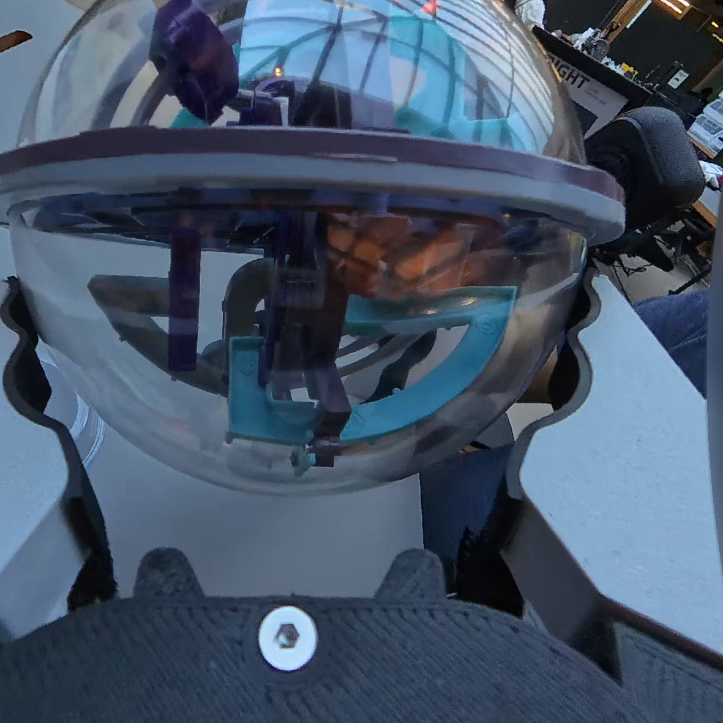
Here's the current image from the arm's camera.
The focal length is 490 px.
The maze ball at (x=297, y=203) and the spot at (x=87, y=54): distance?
6.4 centimeters

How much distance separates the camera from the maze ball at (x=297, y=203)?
7.8 centimeters

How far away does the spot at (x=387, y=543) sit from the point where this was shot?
42.1 centimeters

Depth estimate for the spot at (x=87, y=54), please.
9.1 centimeters

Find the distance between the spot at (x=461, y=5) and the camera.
10.2 centimeters

